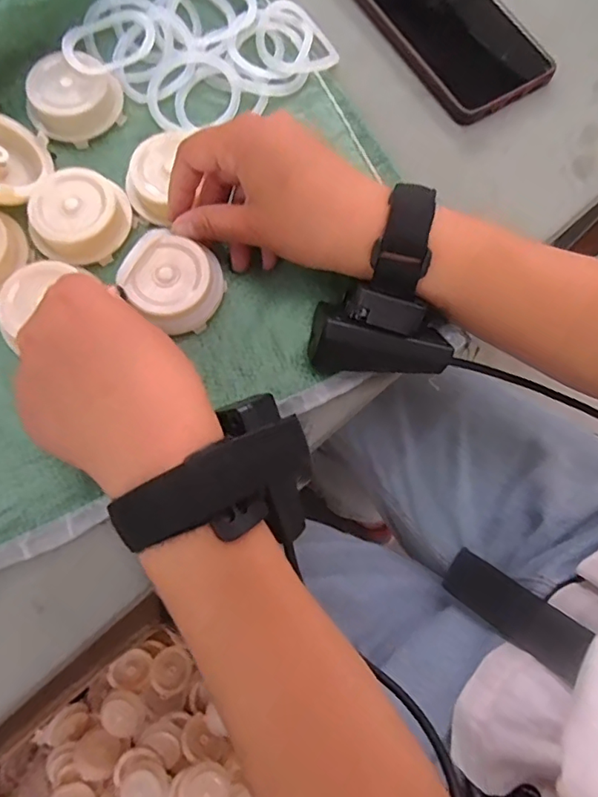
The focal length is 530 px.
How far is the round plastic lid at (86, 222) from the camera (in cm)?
30.3
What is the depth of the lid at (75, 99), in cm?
32.0
